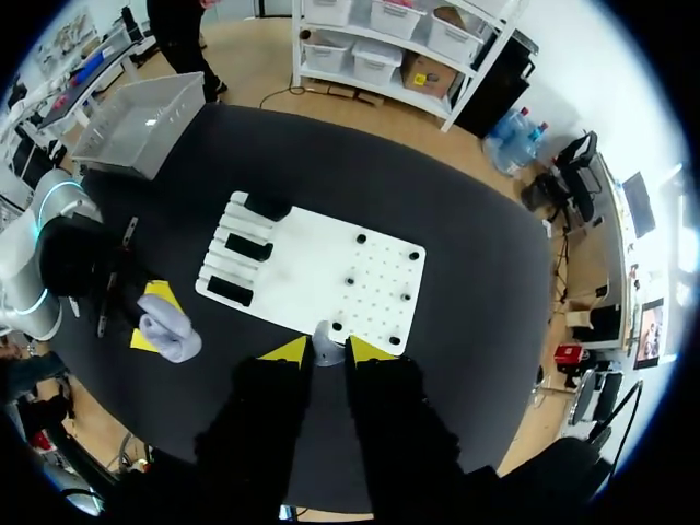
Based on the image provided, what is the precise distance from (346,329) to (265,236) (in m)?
0.16

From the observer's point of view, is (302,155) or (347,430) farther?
(302,155)

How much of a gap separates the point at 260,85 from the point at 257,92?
0.302 feet

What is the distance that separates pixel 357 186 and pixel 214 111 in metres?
0.34

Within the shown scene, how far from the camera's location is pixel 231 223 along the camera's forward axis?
0.30 meters

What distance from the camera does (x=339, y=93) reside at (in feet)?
4.45

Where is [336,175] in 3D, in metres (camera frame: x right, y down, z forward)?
(-0.001, -0.123, 0.344)

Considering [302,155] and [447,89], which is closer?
[302,155]

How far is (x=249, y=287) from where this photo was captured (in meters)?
0.28

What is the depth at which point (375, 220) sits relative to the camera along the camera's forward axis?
0.33 meters

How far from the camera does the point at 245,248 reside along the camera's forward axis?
27.4 centimetres

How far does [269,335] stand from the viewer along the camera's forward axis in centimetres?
27.8

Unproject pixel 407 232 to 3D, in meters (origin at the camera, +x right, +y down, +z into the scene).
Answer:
(0.105, -0.034, 0.333)

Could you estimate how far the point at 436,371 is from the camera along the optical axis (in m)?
0.29

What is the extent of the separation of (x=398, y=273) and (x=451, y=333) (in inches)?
4.99

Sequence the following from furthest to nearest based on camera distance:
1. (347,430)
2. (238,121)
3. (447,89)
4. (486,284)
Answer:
(447,89)
(238,121)
(486,284)
(347,430)

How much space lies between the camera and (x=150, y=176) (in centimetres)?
29.7

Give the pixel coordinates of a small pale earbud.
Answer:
[324,329]
